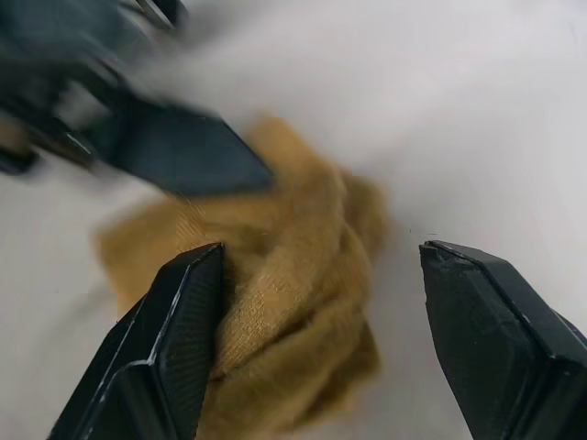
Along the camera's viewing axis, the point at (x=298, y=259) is 8.9 cm out.
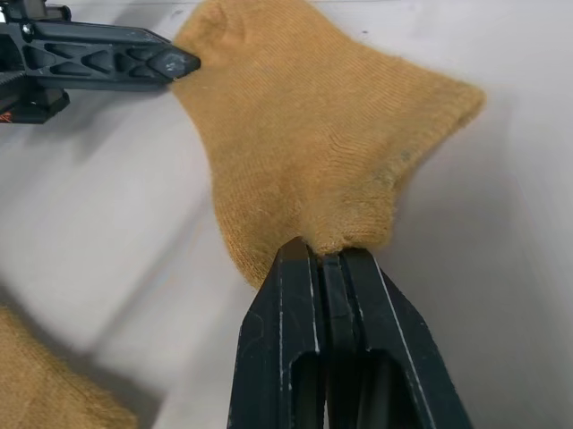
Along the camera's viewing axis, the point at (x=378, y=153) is 10.1 cm out.
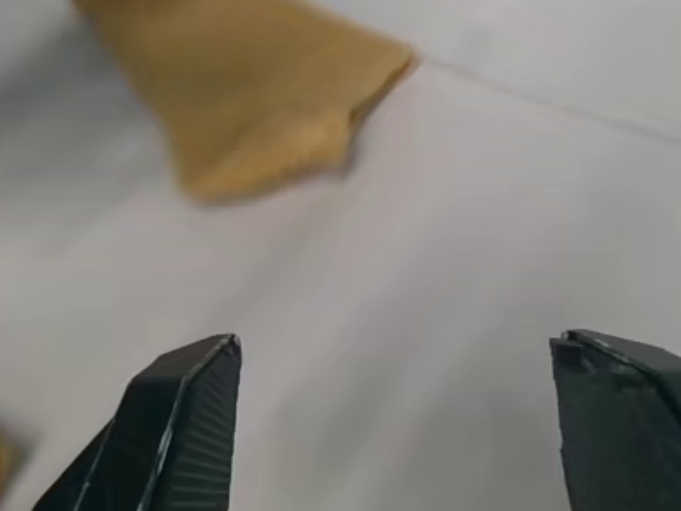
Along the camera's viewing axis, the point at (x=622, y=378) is 7.6 cm out.
